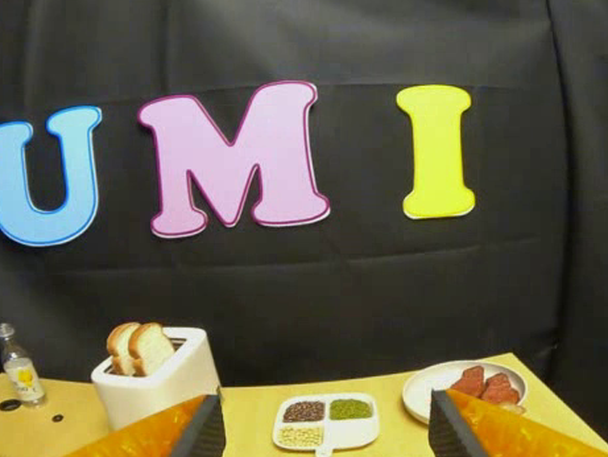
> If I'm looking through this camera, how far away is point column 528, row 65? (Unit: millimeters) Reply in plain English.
In this image, the depth of point column 528, row 65 is roughly 858 millimetres.
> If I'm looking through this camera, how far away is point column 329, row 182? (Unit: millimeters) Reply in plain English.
In this image, the depth of point column 329, row 182 is roughly 821 millimetres.
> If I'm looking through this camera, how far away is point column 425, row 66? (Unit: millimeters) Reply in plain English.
In this image, the depth of point column 425, row 66 is roughly 826 millimetres.
